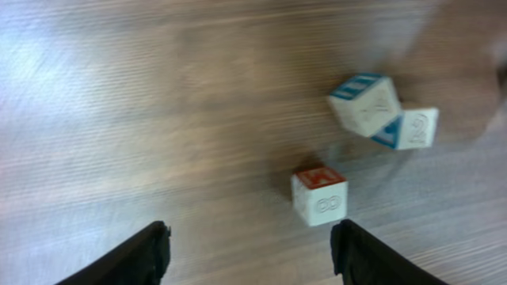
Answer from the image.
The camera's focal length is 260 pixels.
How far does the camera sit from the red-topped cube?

approximately 0.179 m

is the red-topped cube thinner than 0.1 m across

yep

